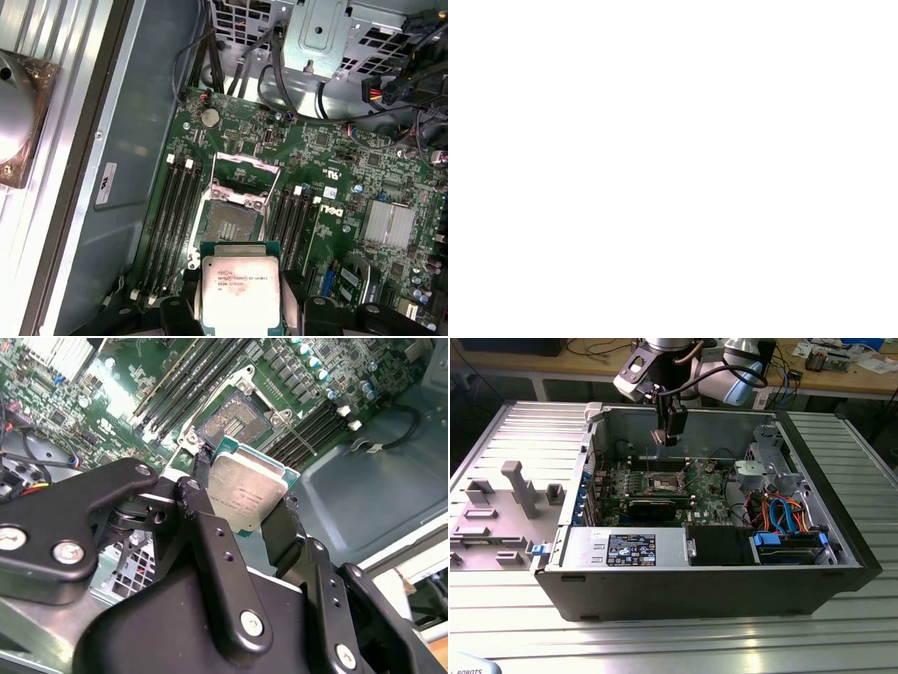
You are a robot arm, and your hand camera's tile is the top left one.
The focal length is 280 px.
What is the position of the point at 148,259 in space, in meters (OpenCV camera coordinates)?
(-0.083, 0.095, 0.301)

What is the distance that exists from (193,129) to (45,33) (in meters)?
0.237

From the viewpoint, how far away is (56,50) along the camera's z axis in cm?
34.5

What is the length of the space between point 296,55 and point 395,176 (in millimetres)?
174

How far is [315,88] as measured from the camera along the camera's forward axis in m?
0.314

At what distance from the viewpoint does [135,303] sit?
303 millimetres

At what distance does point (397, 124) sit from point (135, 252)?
1.031 ft

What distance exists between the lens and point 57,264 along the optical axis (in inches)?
6.08

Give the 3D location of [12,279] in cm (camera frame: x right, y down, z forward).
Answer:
(-25.9, 13.2, 33.5)

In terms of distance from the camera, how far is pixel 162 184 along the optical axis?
30.4cm

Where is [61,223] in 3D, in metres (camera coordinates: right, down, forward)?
(-0.092, 0.029, 0.156)

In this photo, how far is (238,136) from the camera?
0.993ft

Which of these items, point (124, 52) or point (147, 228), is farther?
point (147, 228)

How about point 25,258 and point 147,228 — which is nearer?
point 147,228

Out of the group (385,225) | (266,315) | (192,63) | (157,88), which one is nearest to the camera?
(266,315)

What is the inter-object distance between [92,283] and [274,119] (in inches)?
9.19

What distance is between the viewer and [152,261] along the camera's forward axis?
300 millimetres

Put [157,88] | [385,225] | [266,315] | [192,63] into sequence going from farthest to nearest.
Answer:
1. [192,63]
2. [385,225]
3. [157,88]
4. [266,315]

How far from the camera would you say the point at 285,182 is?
0.978ft

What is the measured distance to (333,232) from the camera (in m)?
0.293

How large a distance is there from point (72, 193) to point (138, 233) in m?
0.153

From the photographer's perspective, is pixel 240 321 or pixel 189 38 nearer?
pixel 240 321

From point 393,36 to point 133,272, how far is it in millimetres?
336
